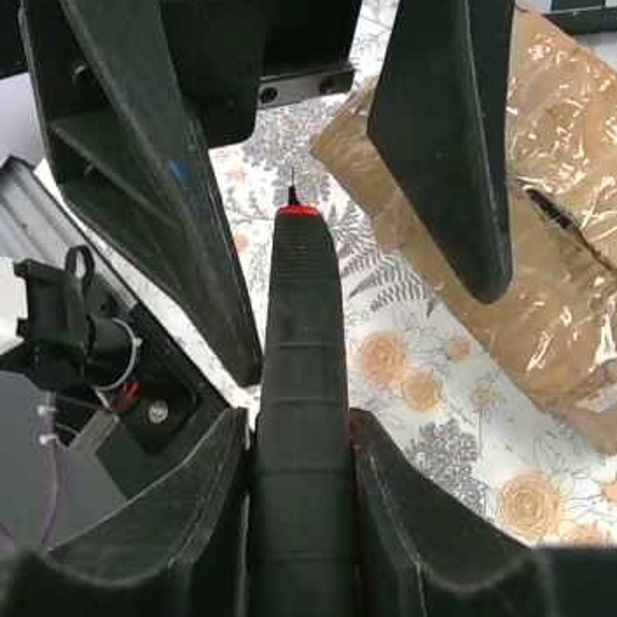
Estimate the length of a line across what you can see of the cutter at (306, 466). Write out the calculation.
True size: about 1.7 cm
Opposite edges: (254, 466), (352, 466)
Size in the image = 352 - 254 = 98 px
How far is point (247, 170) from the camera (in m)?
0.62
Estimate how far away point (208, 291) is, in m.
0.15
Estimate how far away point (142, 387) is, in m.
0.60
